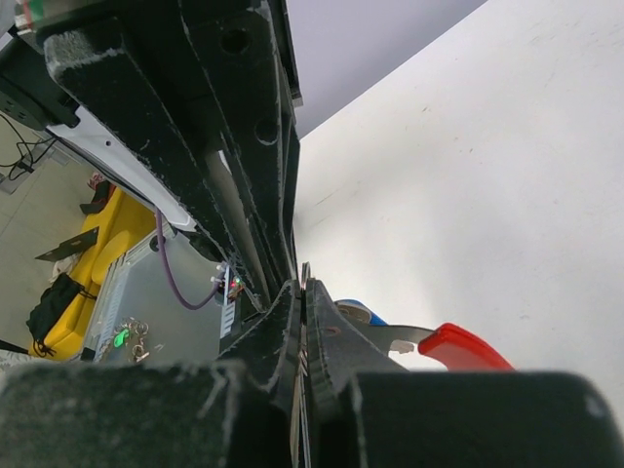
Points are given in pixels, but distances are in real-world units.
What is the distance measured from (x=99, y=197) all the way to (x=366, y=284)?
3.374 metres

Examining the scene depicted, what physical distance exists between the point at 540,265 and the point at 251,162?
330mm

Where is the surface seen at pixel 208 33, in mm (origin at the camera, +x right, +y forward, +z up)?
(-27, 109, 52)

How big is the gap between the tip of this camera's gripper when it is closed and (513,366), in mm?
271

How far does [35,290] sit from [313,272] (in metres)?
2.814

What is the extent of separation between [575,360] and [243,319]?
41.4 cm

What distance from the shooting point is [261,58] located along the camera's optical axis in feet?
0.386

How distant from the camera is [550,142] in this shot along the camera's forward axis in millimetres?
445

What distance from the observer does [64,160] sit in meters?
0.817

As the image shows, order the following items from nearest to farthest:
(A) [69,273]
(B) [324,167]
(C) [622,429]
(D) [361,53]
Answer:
(C) [622,429]
(B) [324,167]
(D) [361,53]
(A) [69,273]

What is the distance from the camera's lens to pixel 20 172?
845mm

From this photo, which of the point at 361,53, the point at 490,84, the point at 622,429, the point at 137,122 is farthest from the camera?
the point at 361,53

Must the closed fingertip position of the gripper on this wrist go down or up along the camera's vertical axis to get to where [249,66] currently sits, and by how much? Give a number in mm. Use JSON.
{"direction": "up", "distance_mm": 66}

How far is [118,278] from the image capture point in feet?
3.304

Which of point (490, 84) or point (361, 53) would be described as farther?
point (361, 53)

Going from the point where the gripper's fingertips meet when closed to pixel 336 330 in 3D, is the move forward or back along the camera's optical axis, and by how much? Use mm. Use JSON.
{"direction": "back", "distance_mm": 54}

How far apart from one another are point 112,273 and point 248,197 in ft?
3.370

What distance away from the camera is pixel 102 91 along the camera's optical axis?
0.370ft

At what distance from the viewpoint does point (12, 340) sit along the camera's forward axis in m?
2.465

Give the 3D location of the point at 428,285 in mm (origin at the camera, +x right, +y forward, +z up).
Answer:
(122, 441, -54)

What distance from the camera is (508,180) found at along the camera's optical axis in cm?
45.2

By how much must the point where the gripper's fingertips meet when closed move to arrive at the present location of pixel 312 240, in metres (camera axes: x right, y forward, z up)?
(0.003, 0.462, 0.010)

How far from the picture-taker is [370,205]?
57.2 cm

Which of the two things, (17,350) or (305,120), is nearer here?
(305,120)

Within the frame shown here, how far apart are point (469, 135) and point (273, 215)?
444 mm

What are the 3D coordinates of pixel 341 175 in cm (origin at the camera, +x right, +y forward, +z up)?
(4.6, 65.6, 9.2)

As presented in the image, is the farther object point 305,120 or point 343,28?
point 305,120
